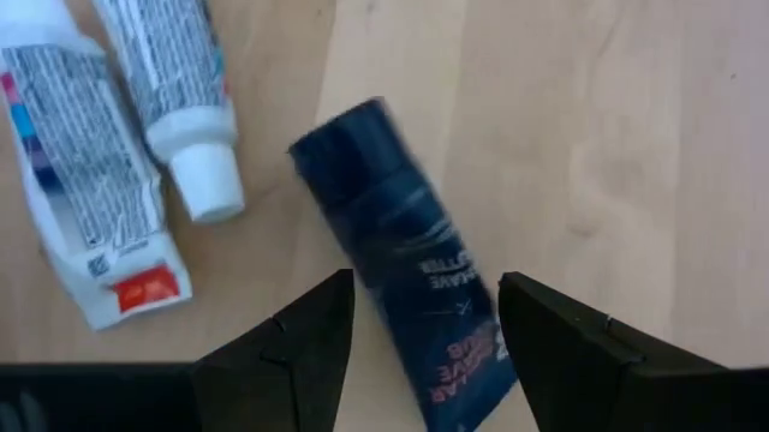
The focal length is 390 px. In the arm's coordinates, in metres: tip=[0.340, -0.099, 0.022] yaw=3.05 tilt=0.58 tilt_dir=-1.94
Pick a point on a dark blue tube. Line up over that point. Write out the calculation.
Dark blue tube: at (409, 318)
Spot straight below the gripper: (425, 285)
Offset right in the image ≈ -0.005 m
Offset up in the image ≈ -0.009 m
Image right, in the arm's axes = (cos(yaw), sin(yaw)) = (cos(3.05), sin(3.05)) = (-0.996, 0.091)
Image up, in the arm's axes = (-sin(yaw), cos(yaw)) = (-0.091, -0.996)
Move = offset right × image right + offset up × image up = -0.005 × (-0.996, 0.091) + (-0.009) × (-0.091, -0.996) = (0.006, 0.009) m
New position = tip + move = (0.340, -0.099) + (0.006, 0.009) = (0.346, -0.090) m
Distance to move = √(0.006² + 0.009²) = 0.011 m
Lined up already (within 0.02 m)? 0.011 < 0.02, so yes
